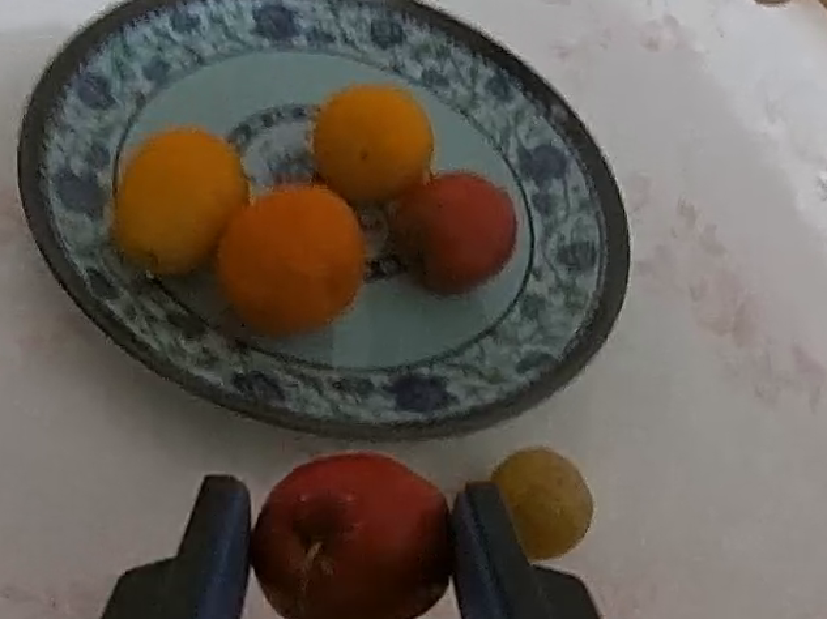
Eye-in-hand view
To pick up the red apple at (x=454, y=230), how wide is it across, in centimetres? 3.3 centimetres
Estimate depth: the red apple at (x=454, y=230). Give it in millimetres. 198 millimetres
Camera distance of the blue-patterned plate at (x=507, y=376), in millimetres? 197 millimetres
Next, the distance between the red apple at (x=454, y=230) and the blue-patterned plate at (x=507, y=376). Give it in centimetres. 3.9 centimetres
